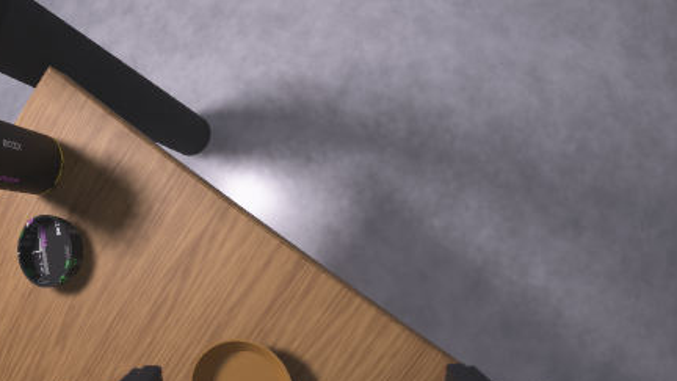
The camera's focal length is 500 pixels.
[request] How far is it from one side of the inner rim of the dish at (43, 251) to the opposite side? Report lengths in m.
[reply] 0.056 m.
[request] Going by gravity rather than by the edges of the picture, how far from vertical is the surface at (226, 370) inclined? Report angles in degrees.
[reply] 89 degrees.
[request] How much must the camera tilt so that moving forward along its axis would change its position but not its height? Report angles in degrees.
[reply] 83 degrees.
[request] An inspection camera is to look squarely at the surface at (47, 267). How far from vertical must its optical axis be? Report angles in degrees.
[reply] 1 degree.
